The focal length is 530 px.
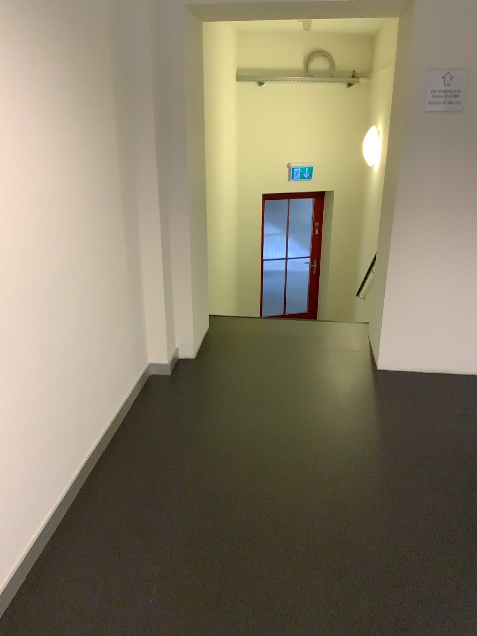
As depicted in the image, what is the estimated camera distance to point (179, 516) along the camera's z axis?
86.3 inches

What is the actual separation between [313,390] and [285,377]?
219mm

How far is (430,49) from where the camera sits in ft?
9.27

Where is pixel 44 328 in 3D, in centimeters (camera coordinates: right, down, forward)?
(-73, 6, 201)

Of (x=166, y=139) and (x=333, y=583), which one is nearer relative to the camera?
(x=333, y=583)

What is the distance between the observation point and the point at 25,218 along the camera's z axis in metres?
1.83

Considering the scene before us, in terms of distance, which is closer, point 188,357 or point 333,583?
point 333,583

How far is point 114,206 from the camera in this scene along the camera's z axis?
2.73 m

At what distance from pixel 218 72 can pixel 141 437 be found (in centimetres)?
366

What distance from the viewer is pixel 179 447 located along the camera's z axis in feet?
8.71

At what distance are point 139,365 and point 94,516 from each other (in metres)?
1.19

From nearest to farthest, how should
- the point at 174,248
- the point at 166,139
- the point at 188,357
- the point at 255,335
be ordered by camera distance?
the point at 166,139 < the point at 174,248 < the point at 188,357 < the point at 255,335

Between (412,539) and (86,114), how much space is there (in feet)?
7.28

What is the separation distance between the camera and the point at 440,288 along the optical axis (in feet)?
10.7

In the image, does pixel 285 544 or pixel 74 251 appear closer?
pixel 285 544

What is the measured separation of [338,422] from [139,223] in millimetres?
1578

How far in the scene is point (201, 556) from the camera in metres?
1.99

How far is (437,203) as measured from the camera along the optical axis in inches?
121

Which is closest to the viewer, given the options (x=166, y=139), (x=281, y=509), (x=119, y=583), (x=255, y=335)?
(x=119, y=583)

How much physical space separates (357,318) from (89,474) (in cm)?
274

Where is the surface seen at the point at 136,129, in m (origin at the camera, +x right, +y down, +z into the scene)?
(-0.54, -0.98, 2.86)

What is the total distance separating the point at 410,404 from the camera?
10.0 feet

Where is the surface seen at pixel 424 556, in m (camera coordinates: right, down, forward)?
(0.70, 0.92, 2.00)
